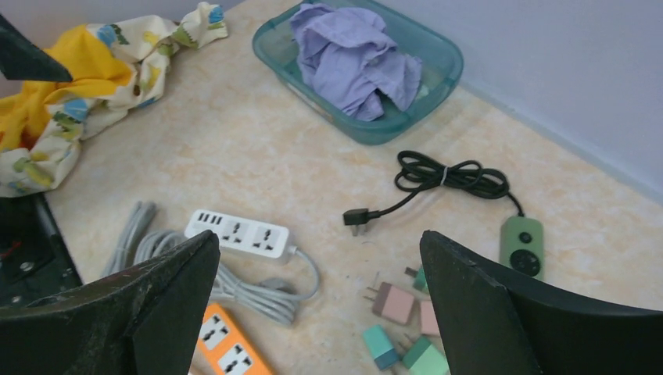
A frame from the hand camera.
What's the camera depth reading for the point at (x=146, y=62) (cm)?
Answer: 68.4
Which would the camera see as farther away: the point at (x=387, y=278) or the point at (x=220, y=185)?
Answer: point at (x=220, y=185)
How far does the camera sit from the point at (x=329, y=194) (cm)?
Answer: 54.4
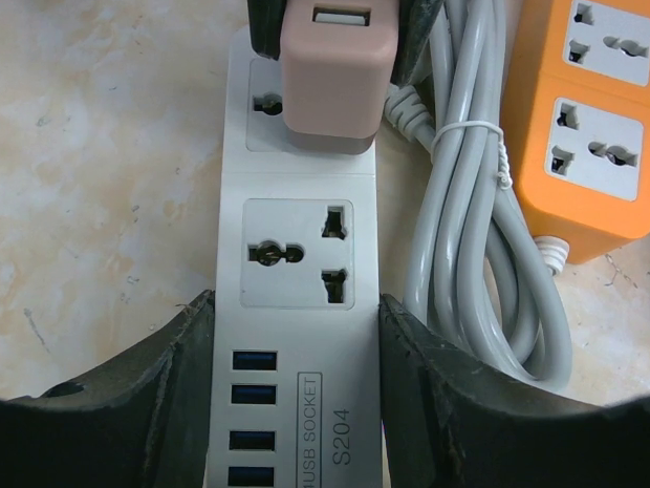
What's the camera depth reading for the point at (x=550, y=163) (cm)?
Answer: 16.3
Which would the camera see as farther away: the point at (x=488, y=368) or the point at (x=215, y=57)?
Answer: point at (x=215, y=57)
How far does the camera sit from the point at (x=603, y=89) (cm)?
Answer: 17.5
